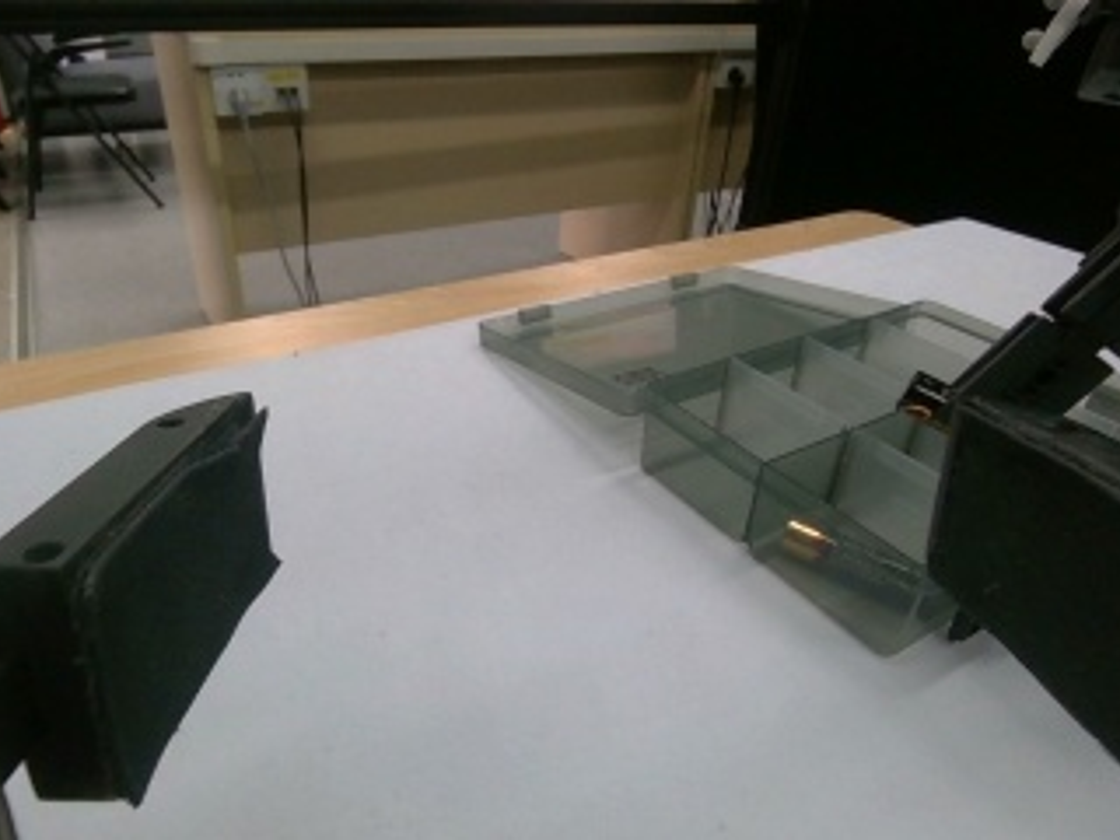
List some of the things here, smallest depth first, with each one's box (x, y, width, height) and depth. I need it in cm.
1. small copper metal part: [780, 518, 56, 46]; 26.3 cm
2. white wall socket: [210, 66, 102, 50]; 144.3 cm
3. white wall socket: [714, 56, 42, 35]; 185.9 cm

